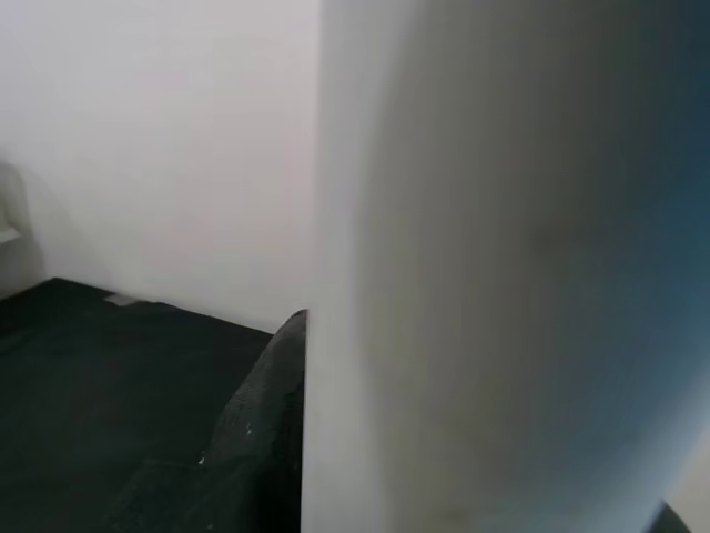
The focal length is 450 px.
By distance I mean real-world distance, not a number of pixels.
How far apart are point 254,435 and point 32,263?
0.93 metres

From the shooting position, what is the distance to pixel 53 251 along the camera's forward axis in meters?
0.78

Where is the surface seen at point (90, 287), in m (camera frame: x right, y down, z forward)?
(-0.472, 0.034, 0.791)

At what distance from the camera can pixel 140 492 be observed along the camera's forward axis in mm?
67

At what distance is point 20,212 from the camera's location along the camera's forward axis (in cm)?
77.1

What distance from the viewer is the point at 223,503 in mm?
62

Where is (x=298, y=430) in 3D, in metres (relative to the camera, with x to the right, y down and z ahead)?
(-0.009, 0.026, 0.071)

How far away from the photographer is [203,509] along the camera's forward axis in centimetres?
6.2

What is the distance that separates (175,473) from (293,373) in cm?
2.4

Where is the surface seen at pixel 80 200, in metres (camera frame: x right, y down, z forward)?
(-0.452, -0.110, 0.730)

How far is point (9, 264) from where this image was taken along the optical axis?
816 mm

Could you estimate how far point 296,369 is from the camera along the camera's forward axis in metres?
0.08

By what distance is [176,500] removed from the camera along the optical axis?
0.07 m

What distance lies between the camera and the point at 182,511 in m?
0.06

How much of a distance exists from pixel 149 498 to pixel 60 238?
2.796ft
